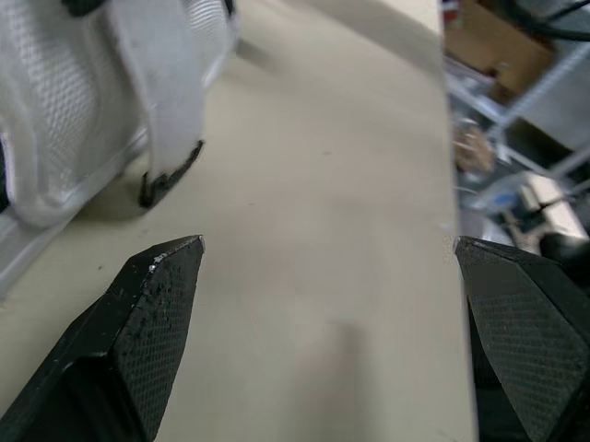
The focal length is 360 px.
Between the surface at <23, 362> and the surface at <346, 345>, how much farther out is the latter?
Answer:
39 millimetres
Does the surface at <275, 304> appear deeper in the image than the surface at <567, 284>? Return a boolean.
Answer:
True
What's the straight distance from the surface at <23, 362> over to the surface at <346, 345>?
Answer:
92 millimetres
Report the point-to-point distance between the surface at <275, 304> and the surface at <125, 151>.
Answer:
69 millimetres
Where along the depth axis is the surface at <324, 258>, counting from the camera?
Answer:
140 millimetres
